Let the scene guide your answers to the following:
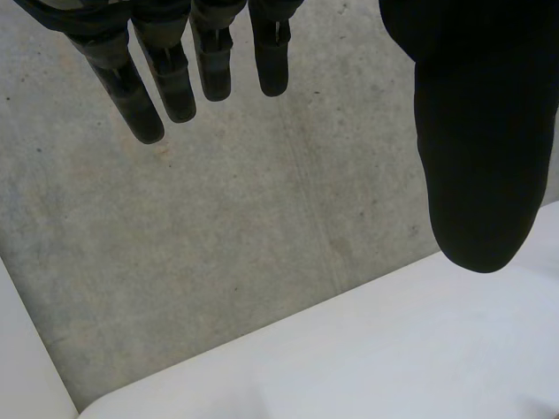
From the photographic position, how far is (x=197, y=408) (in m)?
0.537

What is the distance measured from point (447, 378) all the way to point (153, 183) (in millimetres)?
568

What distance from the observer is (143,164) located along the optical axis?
64.6 centimetres

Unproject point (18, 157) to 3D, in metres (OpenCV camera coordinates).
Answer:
(-0.453, -0.090, 0.598)

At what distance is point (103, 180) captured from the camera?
63.3 cm

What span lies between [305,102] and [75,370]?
0.689 metres

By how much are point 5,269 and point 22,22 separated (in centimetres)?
42.4

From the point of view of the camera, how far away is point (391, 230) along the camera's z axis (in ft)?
2.570

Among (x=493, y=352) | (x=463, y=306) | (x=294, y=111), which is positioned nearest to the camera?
(x=493, y=352)

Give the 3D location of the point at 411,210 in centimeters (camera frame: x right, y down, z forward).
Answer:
(30.2, 0.3, 79.1)

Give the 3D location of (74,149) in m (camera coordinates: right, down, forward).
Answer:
(-0.366, -0.107, 0.617)

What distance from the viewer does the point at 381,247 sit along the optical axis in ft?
2.567

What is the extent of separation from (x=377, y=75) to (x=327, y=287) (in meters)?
0.469

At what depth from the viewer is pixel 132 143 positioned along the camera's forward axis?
25.11 inches

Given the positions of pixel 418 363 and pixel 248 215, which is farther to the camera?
pixel 248 215

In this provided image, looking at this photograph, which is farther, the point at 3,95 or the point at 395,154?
the point at 395,154

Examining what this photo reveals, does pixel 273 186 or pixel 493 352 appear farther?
pixel 273 186

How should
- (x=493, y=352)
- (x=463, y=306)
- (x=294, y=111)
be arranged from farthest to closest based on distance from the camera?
(x=294, y=111), (x=463, y=306), (x=493, y=352)

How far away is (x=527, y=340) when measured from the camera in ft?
1.505

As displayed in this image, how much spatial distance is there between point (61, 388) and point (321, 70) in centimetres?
78.2

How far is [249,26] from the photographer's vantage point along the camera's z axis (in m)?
0.667

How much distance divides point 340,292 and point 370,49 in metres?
0.525

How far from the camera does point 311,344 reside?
2.015 feet
